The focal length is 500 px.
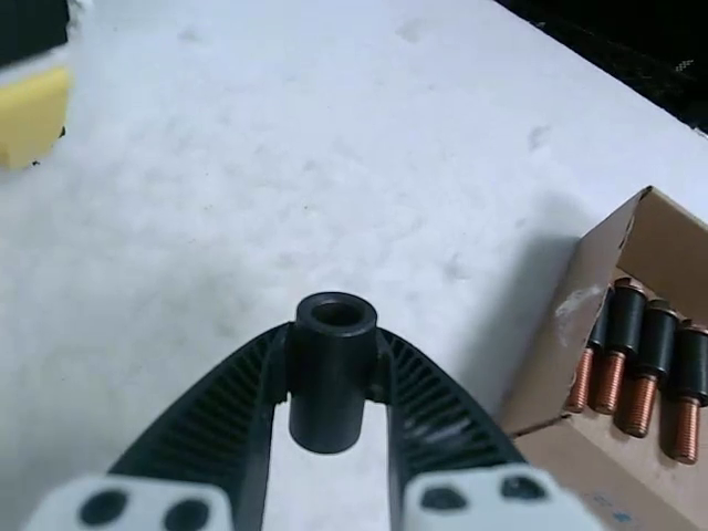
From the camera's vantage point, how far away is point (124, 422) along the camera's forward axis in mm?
176

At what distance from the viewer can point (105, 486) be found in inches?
2.96

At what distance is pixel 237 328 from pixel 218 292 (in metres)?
0.018

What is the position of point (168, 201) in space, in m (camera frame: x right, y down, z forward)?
(-0.080, -0.026, 0.226)

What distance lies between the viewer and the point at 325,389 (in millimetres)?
119

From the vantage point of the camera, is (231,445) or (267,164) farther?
(267,164)

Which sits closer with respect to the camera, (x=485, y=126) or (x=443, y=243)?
(x=443, y=243)

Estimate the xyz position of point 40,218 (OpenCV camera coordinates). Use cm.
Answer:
(-12.6, -1.7, 20.6)

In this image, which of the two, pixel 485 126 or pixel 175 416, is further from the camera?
pixel 485 126

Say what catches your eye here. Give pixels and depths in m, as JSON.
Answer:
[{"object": "black sleeve", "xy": [330, 371], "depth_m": 0.117}, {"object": "box", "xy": [575, 333], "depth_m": 0.200}]

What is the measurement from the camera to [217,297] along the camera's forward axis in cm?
20.9

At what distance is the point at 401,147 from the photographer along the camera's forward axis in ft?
0.930

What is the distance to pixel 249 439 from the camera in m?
0.091

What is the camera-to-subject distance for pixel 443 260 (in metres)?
0.251

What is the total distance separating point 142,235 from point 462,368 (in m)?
0.151

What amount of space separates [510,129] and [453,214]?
0.089m

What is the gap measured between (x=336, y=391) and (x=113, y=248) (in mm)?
134

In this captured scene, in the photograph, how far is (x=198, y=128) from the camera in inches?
9.92
